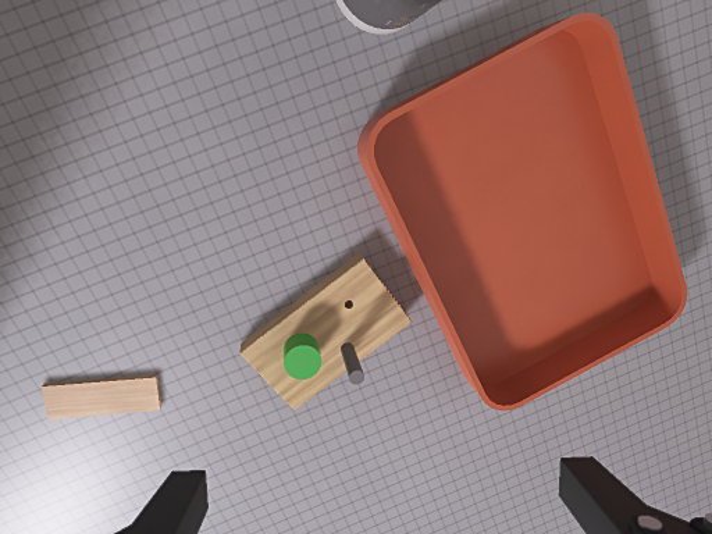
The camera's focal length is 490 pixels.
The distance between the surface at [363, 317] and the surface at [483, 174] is 0.12 meters.
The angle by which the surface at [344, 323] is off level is 0°.
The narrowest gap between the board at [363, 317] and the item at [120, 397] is 0.06 meters.
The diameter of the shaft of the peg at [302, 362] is 0.02 meters.
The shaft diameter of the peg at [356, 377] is 0.01 meters.
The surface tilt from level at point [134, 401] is 0°.
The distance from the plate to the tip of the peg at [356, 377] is 0.04 meters.
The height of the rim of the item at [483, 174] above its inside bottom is 0.03 meters.
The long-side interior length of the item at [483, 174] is 0.20 meters.
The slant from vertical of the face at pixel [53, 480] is 90°.
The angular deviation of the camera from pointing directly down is 19°.
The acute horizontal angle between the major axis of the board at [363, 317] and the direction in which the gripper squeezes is 35°.
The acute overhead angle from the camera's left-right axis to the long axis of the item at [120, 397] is 0°.
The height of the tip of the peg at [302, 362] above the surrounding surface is 0.02 meters.
